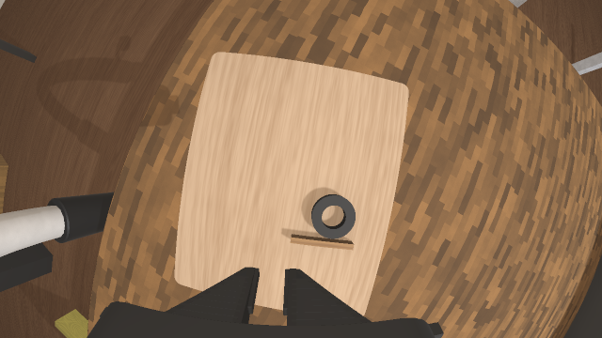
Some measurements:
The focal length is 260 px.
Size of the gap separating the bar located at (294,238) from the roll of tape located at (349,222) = 0.5 cm
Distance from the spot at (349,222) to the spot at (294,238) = 7.5 cm
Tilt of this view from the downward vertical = 1°
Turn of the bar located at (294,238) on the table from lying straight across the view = 8°
